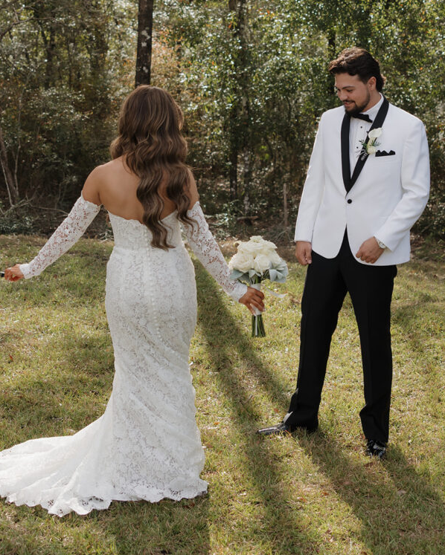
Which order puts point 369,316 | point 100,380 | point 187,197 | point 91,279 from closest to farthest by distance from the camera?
1. point 187,197
2. point 369,316
3. point 100,380
4. point 91,279

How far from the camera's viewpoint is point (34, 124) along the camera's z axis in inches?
569

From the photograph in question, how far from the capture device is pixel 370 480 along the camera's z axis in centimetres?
409

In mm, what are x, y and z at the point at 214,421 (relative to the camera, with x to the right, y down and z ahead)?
(-57, 1075, 4956)

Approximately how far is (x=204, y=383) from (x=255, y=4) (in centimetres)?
1003

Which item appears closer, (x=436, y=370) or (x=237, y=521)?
(x=237, y=521)

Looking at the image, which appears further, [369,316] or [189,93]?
[189,93]

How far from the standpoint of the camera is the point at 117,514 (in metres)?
3.66

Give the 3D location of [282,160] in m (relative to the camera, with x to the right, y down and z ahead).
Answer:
(1.33, -2.60, 14.47)

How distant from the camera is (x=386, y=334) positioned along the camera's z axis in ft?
13.8

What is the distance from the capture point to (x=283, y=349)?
21.0 feet

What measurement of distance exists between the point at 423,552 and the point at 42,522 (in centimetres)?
200

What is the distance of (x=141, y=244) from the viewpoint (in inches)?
142

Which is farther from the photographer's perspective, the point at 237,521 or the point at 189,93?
the point at 189,93

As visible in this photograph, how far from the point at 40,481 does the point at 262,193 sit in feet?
37.5

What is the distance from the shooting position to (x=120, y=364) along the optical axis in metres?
3.77

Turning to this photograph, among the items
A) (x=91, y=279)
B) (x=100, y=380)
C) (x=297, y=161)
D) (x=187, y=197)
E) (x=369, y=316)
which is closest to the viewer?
(x=187, y=197)

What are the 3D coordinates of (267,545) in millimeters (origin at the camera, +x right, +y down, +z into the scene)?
(233, 1384, 3439)

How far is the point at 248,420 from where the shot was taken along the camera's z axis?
4.95m

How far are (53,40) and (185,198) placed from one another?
1351 centimetres

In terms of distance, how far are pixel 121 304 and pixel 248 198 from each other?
34.0ft

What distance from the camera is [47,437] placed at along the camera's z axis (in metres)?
4.56

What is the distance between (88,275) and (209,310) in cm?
197
